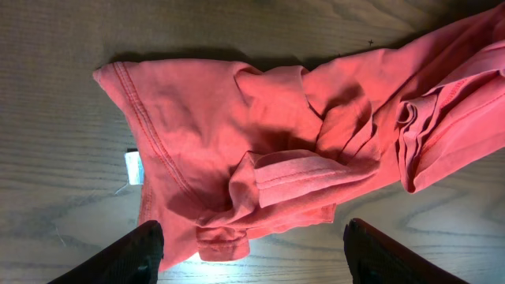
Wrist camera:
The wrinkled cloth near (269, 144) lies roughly 14.2 cm from the fingertips.
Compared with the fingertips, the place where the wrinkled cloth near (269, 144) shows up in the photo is higher.
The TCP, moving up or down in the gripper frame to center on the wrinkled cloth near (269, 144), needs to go 3.2 cm down.
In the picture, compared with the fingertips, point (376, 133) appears higher.
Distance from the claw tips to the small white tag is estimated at 17.8 cm.
